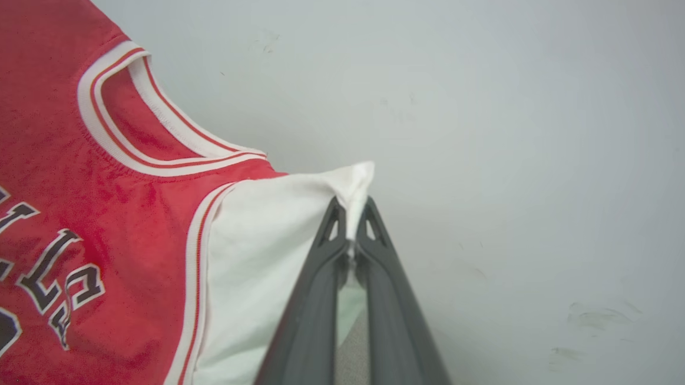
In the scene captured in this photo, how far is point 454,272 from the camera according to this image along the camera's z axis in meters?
0.539

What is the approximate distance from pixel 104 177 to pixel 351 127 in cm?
37.1

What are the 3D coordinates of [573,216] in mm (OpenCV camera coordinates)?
(350, 36, 419)

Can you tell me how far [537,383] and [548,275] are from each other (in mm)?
251

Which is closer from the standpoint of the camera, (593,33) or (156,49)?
(593,33)

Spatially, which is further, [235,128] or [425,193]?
[235,128]

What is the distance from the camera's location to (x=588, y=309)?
0.458m

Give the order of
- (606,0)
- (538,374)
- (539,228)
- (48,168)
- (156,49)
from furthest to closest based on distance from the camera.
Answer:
1. (156,49)
2. (538,374)
3. (539,228)
4. (606,0)
5. (48,168)

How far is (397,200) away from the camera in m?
0.533

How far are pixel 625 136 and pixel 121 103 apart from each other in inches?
22.83

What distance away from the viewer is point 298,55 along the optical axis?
50.8 cm

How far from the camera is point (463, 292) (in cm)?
54.9

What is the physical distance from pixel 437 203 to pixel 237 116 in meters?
0.447

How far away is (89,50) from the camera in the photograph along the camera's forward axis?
236 millimetres

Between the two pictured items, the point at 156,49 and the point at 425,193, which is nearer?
the point at 425,193

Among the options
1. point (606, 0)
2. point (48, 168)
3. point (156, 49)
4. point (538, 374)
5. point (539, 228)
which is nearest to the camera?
point (48, 168)

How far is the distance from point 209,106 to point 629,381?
0.982 metres

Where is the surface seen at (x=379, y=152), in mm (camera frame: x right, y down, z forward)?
(65, -72, 513)

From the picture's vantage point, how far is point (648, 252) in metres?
0.391

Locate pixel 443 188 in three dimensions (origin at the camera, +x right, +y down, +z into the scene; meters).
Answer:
(0.174, -0.008, 0.488)

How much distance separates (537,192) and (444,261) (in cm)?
20.1

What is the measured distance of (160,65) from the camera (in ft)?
2.142

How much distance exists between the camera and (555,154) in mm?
401
